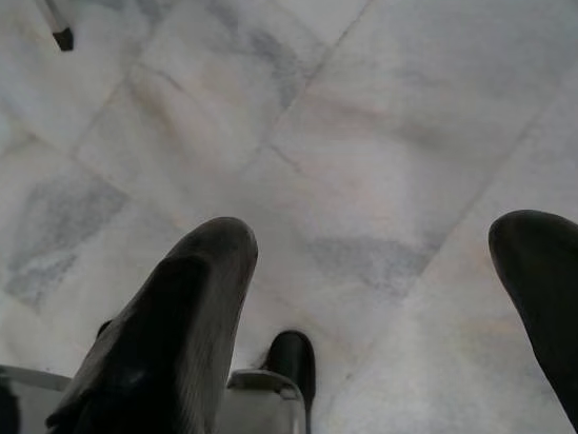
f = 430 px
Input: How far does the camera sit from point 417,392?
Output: ~0.600 meters
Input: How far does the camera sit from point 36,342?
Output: ~0.701 meters
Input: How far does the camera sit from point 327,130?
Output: ~0.668 meters
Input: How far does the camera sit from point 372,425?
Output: ~0.604 meters
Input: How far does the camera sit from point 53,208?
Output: ~0.726 meters
